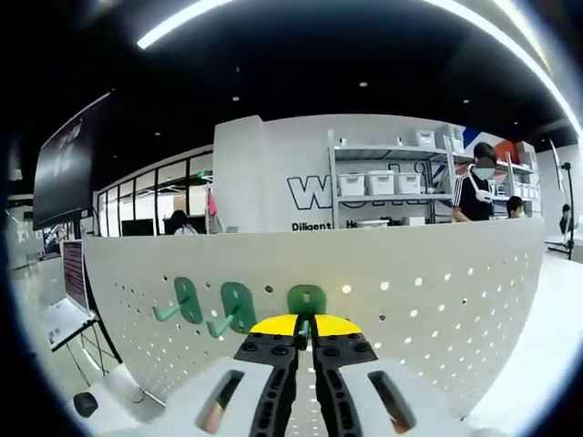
depth offset pixel (154, 165) relative to the pegboard at (437, 291) ... 3.370 m
depth offset pixel (247, 158) relative to pixel (369, 229) ... 2.450 m
distance from camera to pixel (431, 328) ... 0.110 m
